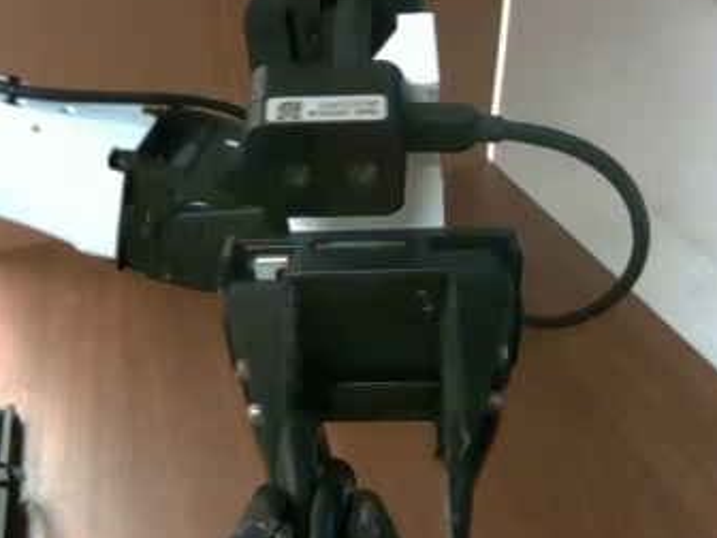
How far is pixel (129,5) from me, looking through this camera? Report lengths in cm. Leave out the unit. 85.0
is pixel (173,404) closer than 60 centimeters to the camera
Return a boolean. false
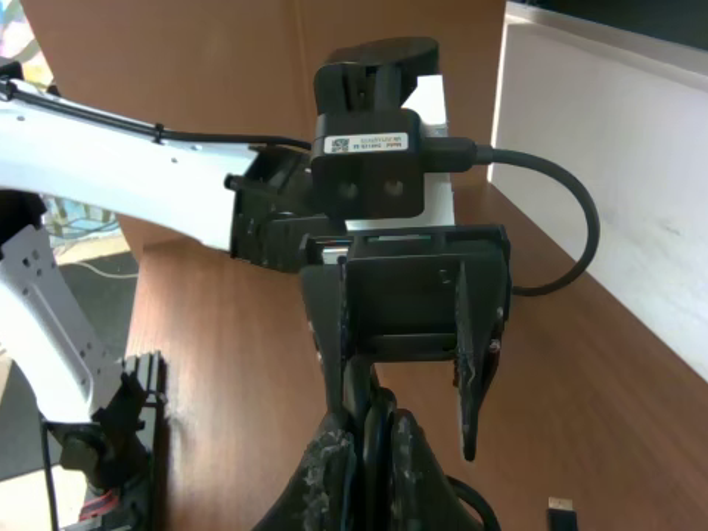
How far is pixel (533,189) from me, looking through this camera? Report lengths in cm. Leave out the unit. 99.0
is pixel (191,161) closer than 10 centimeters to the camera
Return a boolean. false
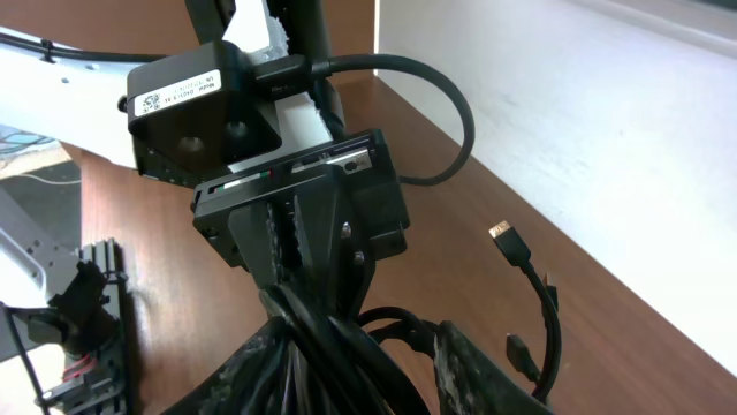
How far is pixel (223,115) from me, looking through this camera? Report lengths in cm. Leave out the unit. 13.4
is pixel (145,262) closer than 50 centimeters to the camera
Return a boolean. false
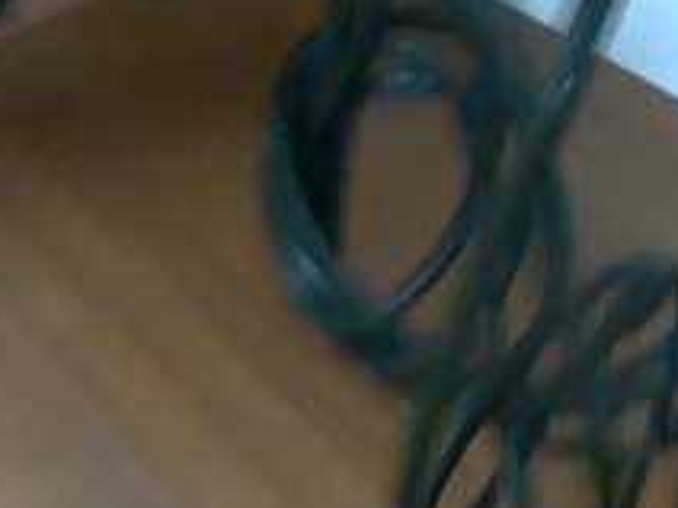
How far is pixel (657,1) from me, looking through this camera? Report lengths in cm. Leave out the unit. 83.5
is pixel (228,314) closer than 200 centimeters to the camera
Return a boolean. true
